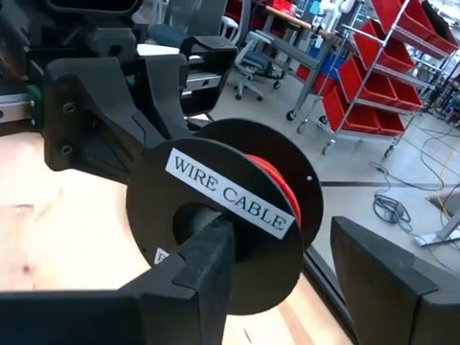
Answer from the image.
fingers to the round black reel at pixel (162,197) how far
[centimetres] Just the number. 4.5
